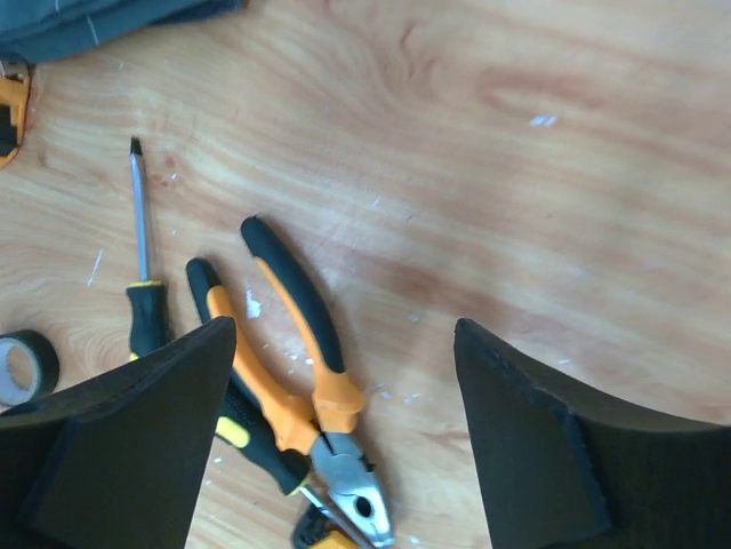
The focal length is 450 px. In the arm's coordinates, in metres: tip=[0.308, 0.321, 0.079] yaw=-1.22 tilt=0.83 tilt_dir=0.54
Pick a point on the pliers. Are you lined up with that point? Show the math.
Pliers: at (315, 429)
Going straight down, the gripper lands at: (375, 305)
Offset right in the image ≈ -0.025 m
Offset up in the image ≈ -0.056 m
Image right, in the arm's axes = (cos(yaw), sin(yaw)) = (cos(-1.22), sin(-1.22)) = (0.344, -0.939)
Image up, in the arm's axes = (-sin(yaw), cos(yaw)) = (0.939, 0.344)
Move = offset right × image right + offset up × image up = -0.025 × (0.344, -0.939) + (-0.056) × (0.939, 0.344) = (-0.061, 0.004) m
New position = tip + move = (0.308, 0.321) + (-0.061, 0.004) = (0.247, 0.325) m
Length of the move = √((-0.061)² + 0.004²) = 0.061 m
Lined up (within 0.02 m)? 0.061 ≥ 0.02, so no
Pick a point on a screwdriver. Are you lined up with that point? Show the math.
Screwdriver: at (151, 331)
Going straight down, the gripper lands at: (375, 305)
Offset right in the image ≈ -0.109 m
Offset up in the image ≈ -0.013 m
Image right, in the arm's axes = (cos(yaw), sin(yaw)) = (cos(-1.22), sin(-1.22)) = (0.344, -0.939)
Image up, in the arm's axes = (-sin(yaw), cos(yaw)) = (0.939, 0.344)
Move = offset right × image right + offset up × image up = -0.109 × (0.344, -0.939) + (-0.013) × (0.939, 0.344) = (-0.050, 0.098) m
New position = tip + move = (0.308, 0.321) + (-0.050, 0.098) = (0.258, 0.419) m
Length of the move = √((-0.050)² + 0.098²) = 0.110 m
Lined up (within 0.02 m)? 0.110 ≥ 0.02, so no
